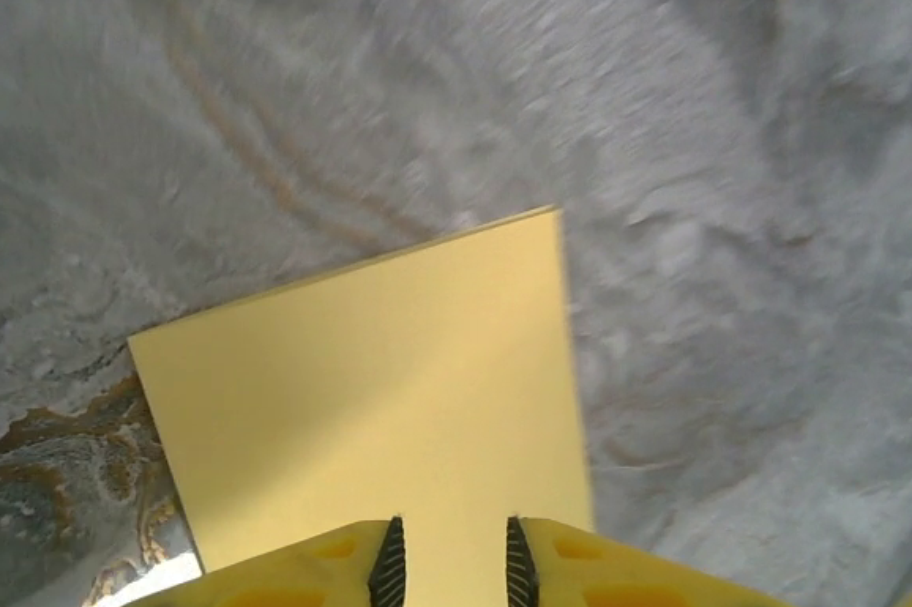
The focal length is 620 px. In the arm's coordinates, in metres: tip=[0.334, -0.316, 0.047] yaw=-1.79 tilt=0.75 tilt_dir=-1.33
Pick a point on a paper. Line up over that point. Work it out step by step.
Paper: at (377, 415)
Spot straight below the gripper: (342, 483)
Offset right in the picture ≈ 0.008 m
Offset up in the picture ≈ 0.012 m
Picture right, in the arm's axes = (cos(yaw), sin(yaw)) = (cos(-1.79), sin(-1.79)) = (-0.217, -0.976)
Picture up, in the arm's axes = (-sin(yaw), cos(yaw)) = (0.976, -0.217)
Move = offset right × picture right + offset up × picture up = 0.008 × (-0.217, -0.976) + 0.012 × (0.976, -0.217) = (0.010, -0.010) m
Goal = tip + move = (0.334, -0.316) + (0.010, -0.010) = (0.344, -0.326) m
Distance to move = √(0.010² + (-0.010)²) = 0.014 m
Lined up to begin with (within 0.02 m)? 0.014 < 0.02, so yes
